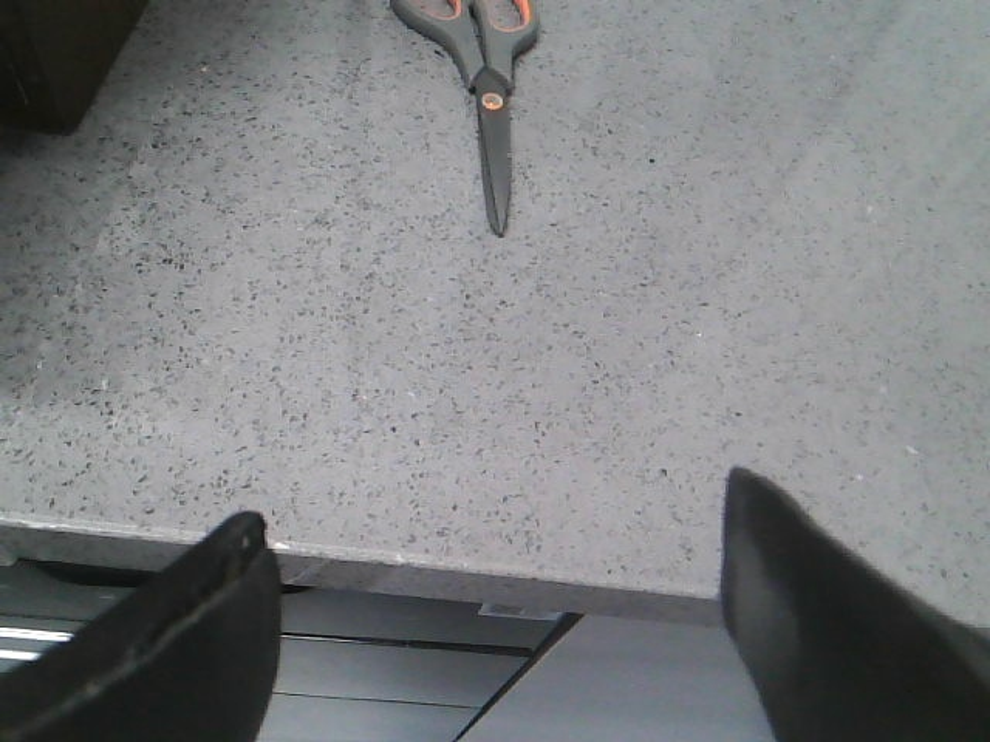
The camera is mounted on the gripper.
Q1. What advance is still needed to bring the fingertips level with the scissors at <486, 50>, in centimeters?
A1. 33 centimeters

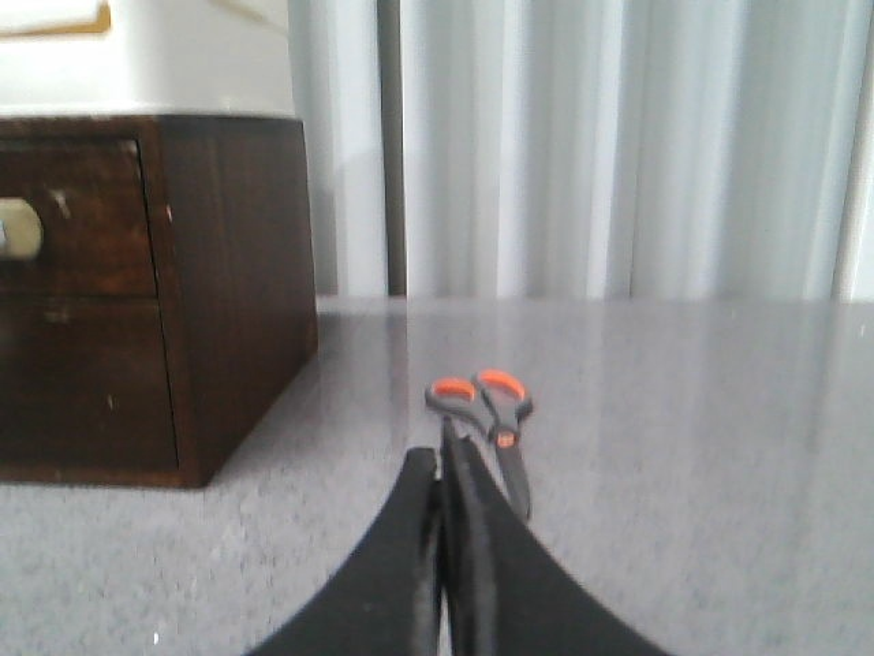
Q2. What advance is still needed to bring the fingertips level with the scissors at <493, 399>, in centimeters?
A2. 35 centimeters

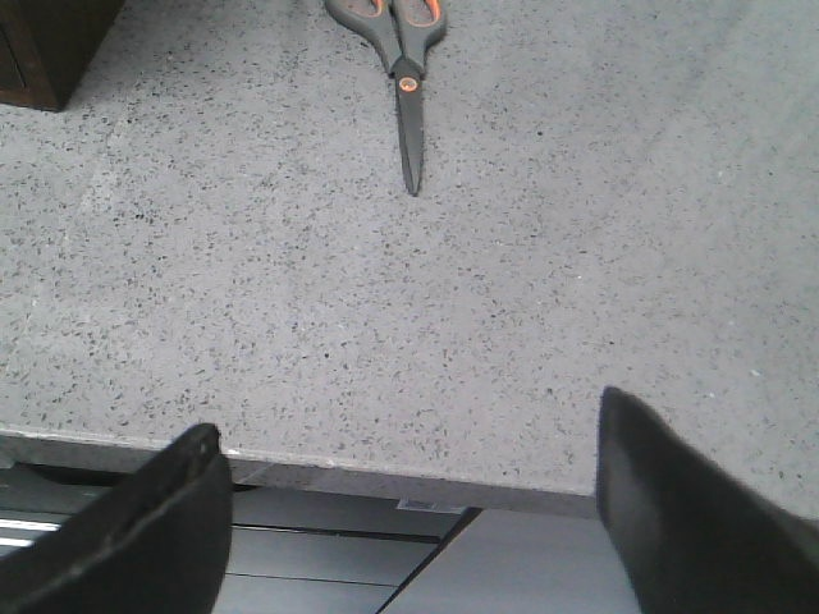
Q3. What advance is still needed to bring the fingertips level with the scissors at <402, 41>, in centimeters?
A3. 33 centimeters

